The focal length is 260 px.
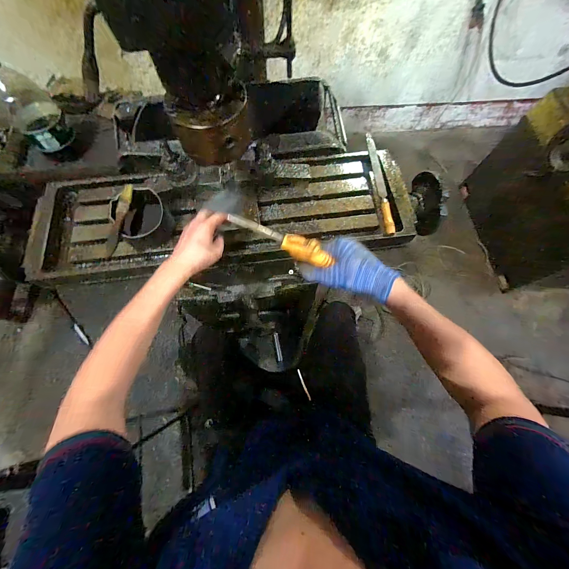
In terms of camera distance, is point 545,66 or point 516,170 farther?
point 545,66

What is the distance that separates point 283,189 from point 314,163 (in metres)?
0.102

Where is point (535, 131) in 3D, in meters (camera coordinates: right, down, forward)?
(1.165, -0.712, 1.204)

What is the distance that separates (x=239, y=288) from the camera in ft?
2.245

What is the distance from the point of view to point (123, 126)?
2.275 ft

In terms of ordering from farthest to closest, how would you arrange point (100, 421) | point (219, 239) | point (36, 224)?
point (36, 224) > point (219, 239) > point (100, 421)

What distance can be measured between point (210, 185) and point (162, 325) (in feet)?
1.326

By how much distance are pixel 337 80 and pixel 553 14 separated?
107.3cm

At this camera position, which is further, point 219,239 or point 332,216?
point 332,216

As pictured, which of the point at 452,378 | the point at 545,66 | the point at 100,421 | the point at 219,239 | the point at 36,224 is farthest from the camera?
the point at 545,66

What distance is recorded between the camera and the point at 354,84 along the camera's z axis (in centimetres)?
151.4

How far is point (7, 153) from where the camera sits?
1123mm

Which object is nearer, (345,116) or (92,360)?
(92,360)

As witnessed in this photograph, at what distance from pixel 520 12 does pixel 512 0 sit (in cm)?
8.3

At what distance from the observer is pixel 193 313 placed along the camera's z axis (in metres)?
0.762

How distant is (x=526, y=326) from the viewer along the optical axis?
1.462m

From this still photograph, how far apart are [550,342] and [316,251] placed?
5.745 feet

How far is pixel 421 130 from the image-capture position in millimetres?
1832

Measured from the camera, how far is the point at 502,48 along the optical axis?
4.683ft

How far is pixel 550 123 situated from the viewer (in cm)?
114.9

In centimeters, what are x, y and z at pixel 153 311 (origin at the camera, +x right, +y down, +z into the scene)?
(-18.6, 3.8, 36.7)

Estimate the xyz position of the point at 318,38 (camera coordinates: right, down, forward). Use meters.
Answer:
(0.167, -1.229, 1.295)

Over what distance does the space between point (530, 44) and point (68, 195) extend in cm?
229.5
